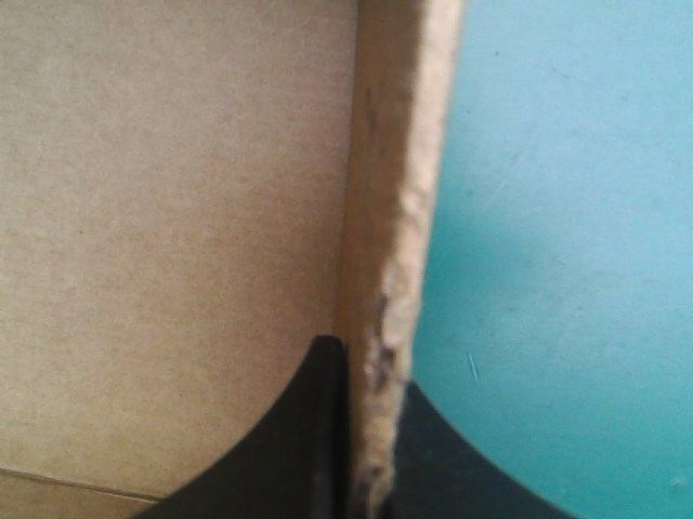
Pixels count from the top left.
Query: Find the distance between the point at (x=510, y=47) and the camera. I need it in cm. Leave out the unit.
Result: 14.7
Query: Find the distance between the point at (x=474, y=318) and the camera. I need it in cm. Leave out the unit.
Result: 16.4
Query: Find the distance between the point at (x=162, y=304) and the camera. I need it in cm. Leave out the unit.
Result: 16.6
